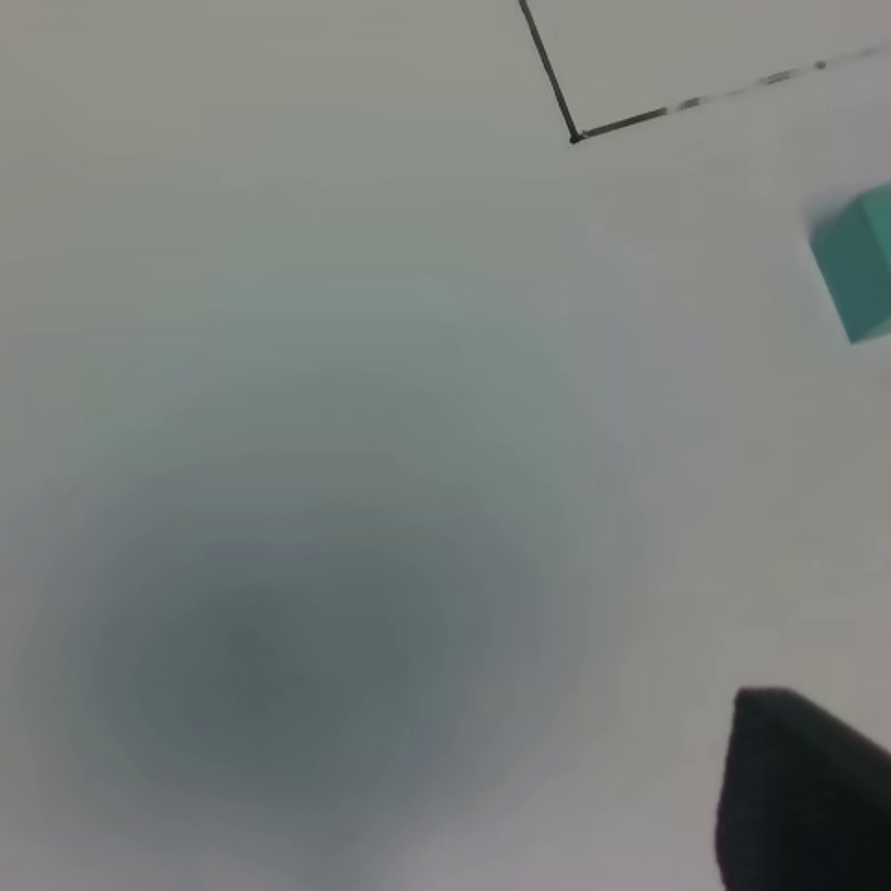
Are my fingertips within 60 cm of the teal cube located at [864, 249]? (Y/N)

Y

